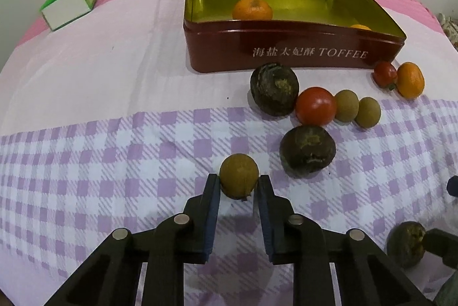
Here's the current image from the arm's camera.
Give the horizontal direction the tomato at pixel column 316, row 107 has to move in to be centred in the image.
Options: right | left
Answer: left
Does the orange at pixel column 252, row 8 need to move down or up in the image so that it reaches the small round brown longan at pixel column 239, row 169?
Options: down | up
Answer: down
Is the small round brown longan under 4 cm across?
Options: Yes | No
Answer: Yes
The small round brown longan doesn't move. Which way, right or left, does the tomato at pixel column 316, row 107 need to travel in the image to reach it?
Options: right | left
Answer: left
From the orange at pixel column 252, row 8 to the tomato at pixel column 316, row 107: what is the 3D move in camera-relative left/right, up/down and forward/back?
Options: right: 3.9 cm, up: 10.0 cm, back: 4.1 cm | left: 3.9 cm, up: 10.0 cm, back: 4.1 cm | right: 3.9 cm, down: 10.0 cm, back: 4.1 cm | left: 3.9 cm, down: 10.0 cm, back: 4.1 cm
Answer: right: 3.9 cm, down: 10.0 cm, back: 4.1 cm
